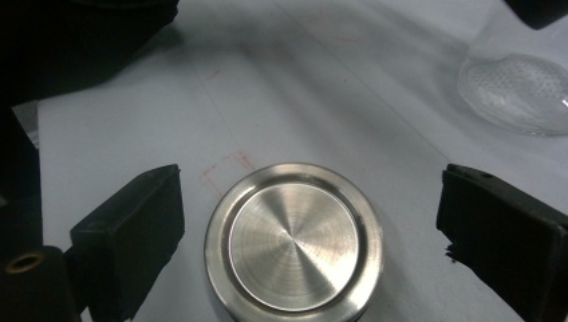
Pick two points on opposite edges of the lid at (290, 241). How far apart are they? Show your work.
Actual size ≈ 6.9 cm
Endpoints: (207, 241), (381, 243)
Apparent size = √((381 − 207)² + (243 − 241)²) = 174 px
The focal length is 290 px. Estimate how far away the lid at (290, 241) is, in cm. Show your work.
Depth = focal length × actual size / apparent size = 290 × 6.9 / 174 = 11.5 cm
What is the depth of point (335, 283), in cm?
10.6
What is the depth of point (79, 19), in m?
0.177
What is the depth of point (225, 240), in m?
0.117
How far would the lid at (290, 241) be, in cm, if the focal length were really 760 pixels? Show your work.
Depth = focal length × actual size / apparent size = 760 × 6.9 / 174 = 30.1 cm
